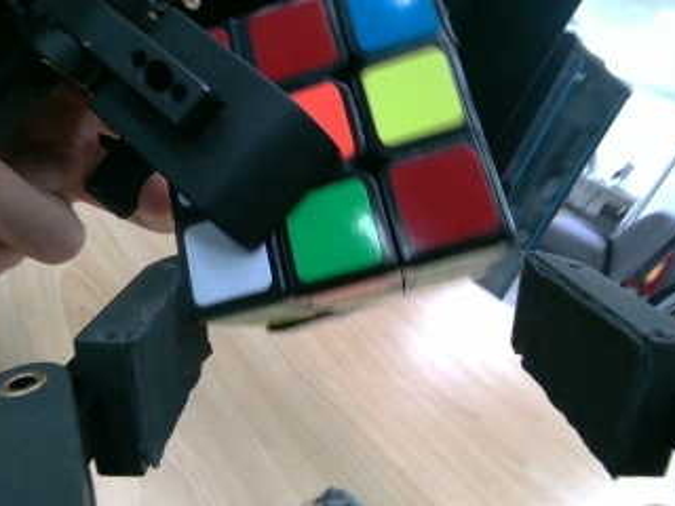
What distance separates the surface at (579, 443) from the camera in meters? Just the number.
0.358
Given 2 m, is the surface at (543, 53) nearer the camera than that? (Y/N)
Y
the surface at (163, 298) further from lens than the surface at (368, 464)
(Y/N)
N
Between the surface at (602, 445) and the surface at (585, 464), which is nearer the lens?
surface at (602, 445)
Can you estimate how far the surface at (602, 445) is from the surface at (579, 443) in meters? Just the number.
0.320
